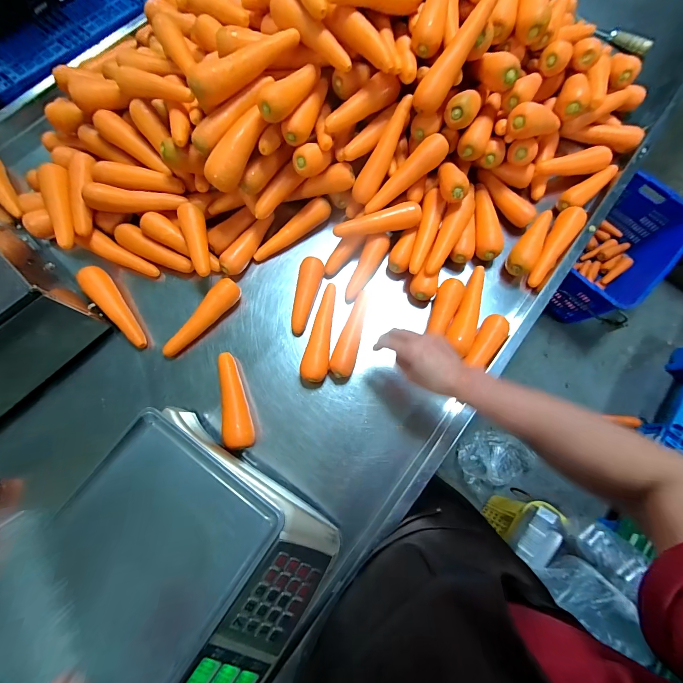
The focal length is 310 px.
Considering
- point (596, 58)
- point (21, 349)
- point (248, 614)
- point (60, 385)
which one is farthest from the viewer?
point (596, 58)

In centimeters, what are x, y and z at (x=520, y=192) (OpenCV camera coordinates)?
(39.3, -32.8, 68.0)

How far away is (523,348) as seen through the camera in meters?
1.348

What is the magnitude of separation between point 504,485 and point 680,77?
4.518 feet

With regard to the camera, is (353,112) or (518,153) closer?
(353,112)

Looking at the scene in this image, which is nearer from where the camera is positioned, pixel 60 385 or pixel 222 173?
pixel 222 173

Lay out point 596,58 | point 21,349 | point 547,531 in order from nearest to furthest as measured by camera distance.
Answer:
point 21,349, point 596,58, point 547,531

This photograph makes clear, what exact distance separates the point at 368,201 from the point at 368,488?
513mm

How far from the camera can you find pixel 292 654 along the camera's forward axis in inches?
17.32

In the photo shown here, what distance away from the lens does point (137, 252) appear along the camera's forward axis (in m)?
0.583

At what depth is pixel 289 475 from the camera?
0.515 metres

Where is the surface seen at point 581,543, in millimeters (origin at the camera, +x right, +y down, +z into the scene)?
(712, 600, 919)

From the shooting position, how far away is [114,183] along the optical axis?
22.76 inches

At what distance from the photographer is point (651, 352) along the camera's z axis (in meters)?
1.439

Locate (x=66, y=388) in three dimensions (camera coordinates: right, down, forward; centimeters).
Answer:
(-49.0, 8.4, 54.9)

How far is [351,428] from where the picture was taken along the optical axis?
530 millimetres

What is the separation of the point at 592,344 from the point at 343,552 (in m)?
1.479

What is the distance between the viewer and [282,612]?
16.91 inches

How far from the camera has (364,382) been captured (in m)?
0.548

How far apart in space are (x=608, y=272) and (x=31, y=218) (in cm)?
206.8

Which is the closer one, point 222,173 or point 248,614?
point 248,614

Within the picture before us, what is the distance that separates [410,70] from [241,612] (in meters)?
0.841

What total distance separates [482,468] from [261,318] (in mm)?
1100
